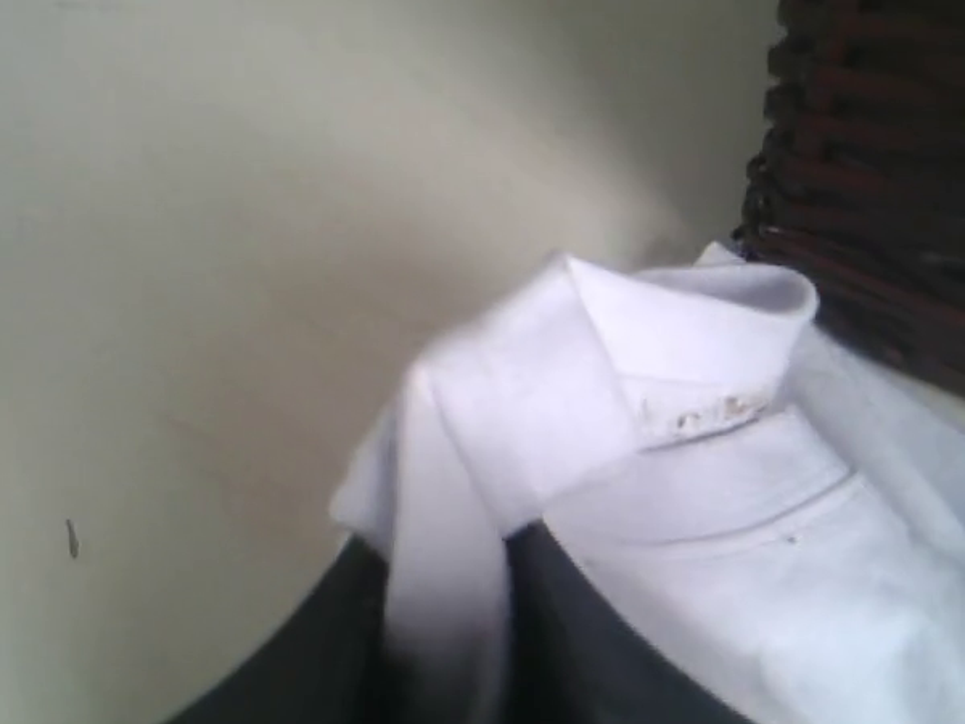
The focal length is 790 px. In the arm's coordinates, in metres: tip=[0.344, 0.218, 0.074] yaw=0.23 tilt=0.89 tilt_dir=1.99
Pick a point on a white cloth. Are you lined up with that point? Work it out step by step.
White cloth: pixel (748, 489)
Going straight down, the gripper lands at: (524, 668)
Gap right in the picture ≈ 0.059 m
Gap up in the picture ≈ 0.042 m
Picture right, in the arm's axes = (cos(yaw), sin(yaw)) = (cos(0.23), sin(0.23)) = (0.974, 0.228)
Picture up, in the arm's axes = (-sin(yaw), cos(yaw)) = (-0.228, 0.974)
Move = gap right × picture right + gap up × picture up = 0.059 × (0.974, 0.228) + 0.042 × (-0.228, 0.974) = (0.048, 0.054) m
Target = tip + move = (0.344, 0.218) + (0.048, 0.054) = (0.392, 0.272) m
Length of the move = √(0.048² + 0.054²) = 0.072 m
Lined up (within 0.02 m)? 0.072 ≥ 0.02, so no
